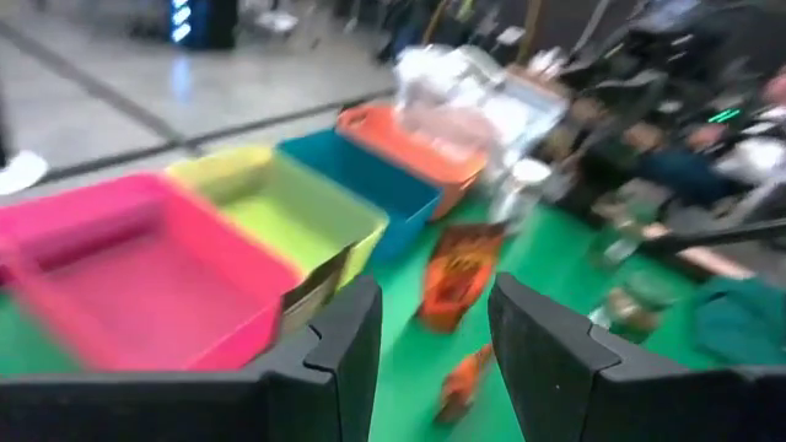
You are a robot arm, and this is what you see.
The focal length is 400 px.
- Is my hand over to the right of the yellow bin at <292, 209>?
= yes
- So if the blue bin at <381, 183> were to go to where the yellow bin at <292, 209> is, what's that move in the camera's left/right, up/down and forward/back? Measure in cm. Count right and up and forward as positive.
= [-9.8, -3.8, -8.7]
